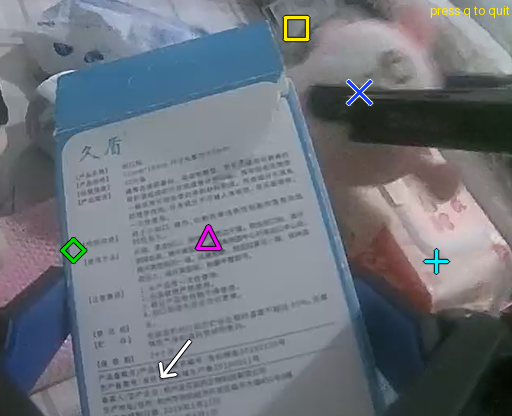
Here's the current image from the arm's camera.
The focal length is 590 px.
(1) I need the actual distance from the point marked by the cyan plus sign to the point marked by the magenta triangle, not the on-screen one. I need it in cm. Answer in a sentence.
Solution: A straight line from the point marked by the cyan plus sign to the point marked by the magenta triangle would be 26.2 cm long.
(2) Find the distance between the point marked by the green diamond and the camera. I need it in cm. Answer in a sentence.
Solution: The distance from the camera to the point marked by the green diamond is 15.0 cm.
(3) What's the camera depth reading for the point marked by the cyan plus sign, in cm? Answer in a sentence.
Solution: From where the picture was taken, the point marked by the cyan plus sign is about 37.4 cm away.
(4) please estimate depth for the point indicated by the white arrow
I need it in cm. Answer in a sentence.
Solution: From the viewpoint of this photo, the point indicated by the white arrow is 13.6 cm away.
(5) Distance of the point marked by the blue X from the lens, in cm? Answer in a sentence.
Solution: The point marked by the blue X lies at roughly 28.2 cm from the camera.
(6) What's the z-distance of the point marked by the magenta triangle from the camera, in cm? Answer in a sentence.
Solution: The distance between the lens and the point marked by the magenta triangle is 14.8 cm.
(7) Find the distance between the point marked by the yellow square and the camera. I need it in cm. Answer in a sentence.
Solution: The distance from the camera to the point marked by the yellow square is 55.0 cm.
